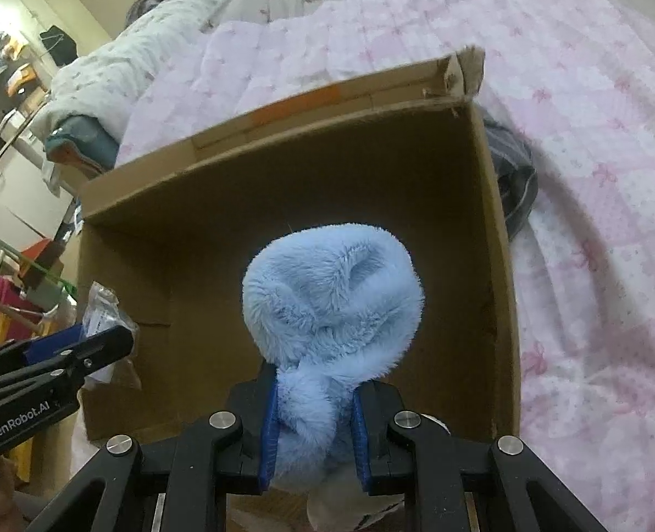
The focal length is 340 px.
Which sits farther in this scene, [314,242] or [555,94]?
[555,94]

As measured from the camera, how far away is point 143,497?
5.5 cm

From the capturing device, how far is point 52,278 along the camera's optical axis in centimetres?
132.4

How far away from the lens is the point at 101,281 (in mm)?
233

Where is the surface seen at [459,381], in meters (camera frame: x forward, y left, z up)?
(0.195, -0.085, -0.073)

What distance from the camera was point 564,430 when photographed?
0.524ft

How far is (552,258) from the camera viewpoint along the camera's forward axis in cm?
22.1

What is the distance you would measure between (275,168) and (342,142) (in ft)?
0.145

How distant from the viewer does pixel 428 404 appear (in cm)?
19.9

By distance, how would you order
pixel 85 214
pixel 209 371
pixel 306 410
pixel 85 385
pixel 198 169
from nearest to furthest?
pixel 306 410, pixel 198 169, pixel 85 385, pixel 85 214, pixel 209 371

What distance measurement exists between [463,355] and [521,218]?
0.114 m

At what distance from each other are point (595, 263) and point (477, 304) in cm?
11.0

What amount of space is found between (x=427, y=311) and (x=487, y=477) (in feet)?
0.509

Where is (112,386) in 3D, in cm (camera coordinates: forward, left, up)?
(22.4, 17.6, -9.9)

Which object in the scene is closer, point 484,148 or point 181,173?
point 484,148

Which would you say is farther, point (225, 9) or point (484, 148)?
point (225, 9)

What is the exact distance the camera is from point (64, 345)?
0.530 feet

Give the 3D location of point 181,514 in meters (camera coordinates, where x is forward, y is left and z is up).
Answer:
(0.044, 0.026, -0.045)

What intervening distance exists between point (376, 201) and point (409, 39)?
1.290 feet

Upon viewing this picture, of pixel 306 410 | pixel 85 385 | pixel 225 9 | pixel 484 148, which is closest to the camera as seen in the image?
pixel 306 410

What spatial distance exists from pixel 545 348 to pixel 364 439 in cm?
19.2

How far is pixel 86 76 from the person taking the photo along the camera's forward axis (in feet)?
1.689

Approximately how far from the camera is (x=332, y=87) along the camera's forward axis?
299mm
